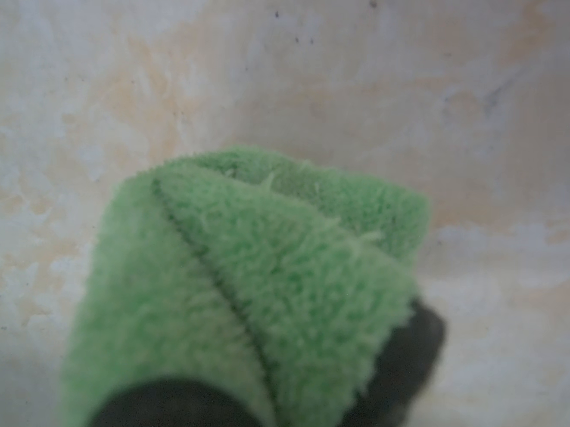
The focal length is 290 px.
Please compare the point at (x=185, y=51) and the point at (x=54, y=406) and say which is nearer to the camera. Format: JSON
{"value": "point at (x=185, y=51)"}
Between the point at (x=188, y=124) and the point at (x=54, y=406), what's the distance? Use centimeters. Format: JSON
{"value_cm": 20.4}
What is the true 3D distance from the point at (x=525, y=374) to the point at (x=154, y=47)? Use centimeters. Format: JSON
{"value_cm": 18.6}
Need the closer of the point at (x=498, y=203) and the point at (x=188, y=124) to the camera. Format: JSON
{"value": "point at (x=498, y=203)"}
